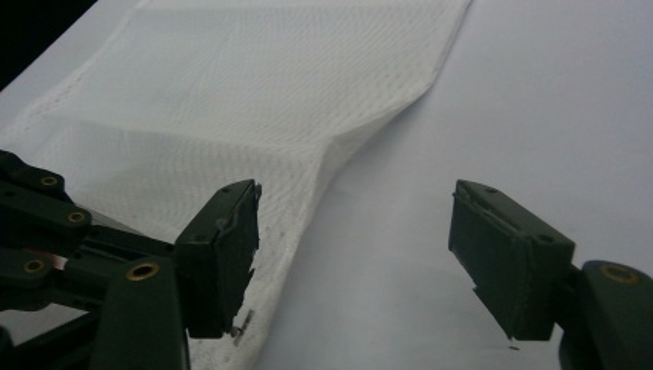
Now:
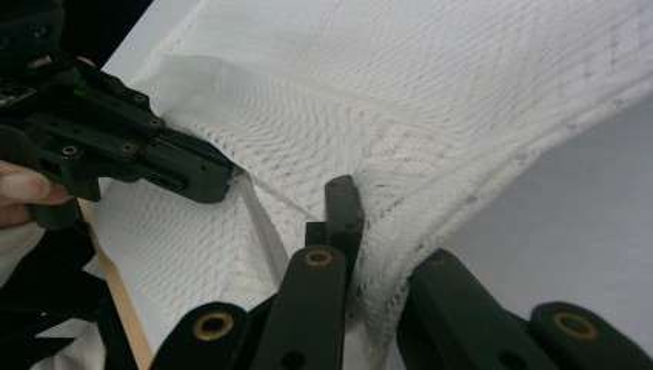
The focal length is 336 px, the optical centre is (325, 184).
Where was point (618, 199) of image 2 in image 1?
[387, 181]
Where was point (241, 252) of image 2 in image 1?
hidden
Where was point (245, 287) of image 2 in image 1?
hidden
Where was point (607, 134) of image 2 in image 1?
[381, 145]
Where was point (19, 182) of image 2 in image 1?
out of view
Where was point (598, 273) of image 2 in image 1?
[380, 225]
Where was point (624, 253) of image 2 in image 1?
[391, 211]
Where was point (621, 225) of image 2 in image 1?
[389, 195]
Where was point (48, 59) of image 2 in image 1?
out of view
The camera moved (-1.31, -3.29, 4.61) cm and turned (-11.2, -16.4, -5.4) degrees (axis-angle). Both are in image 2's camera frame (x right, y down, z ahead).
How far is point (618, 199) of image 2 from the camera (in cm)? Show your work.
In image 1: (387, 181)
Lens distortion: small
With the camera's turn undone = (387, 181) rotated by (11.2, 16.4, 5.4) degrees = (501, 122)
Shift in x = 501 - 618 = -117 px
Pixels from centre = 501 - 325 = 176 px
Depth = (focal length × move right - pixels from centre × move ahead) / shift = (336 × (-1.31) - 176 × 4.61) / (-117) = (-440.16 - 811.36) / (-117) = -1251.52 / (-117) = 10.7 cm
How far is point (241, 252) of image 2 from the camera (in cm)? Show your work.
In image 1: hidden, so can't triangulate
Estimated depth ≈ 16.6 cm
